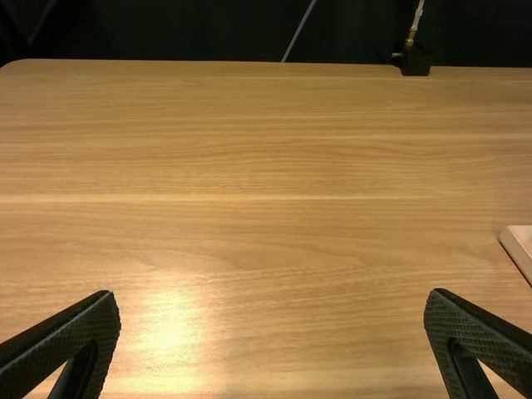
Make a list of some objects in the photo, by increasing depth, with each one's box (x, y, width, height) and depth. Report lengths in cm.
- light wooden board: [0, 60, 532, 339], 28.2 cm
- thin metal rod: [406, 0, 19, 47], 55.7 cm

